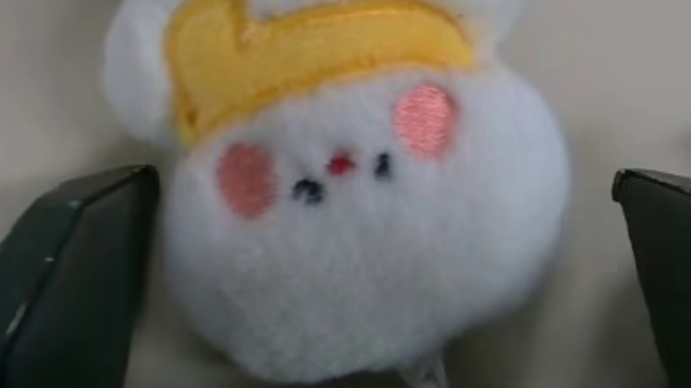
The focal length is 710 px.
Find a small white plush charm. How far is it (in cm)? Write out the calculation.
Location: (341, 120)
Edge pixels: (164, 239), (563, 138)
Apparent size = sqrt((563 - 164)^2 + (239 - 138)^2) = 412 px
True size ≈ 5.5 cm
Depth = focal length * true size / apparent size = 710 * 5.5 / 412 = 9.5 cm
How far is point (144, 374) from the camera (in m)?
0.10
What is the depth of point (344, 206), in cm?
8.6
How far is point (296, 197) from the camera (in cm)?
8.7
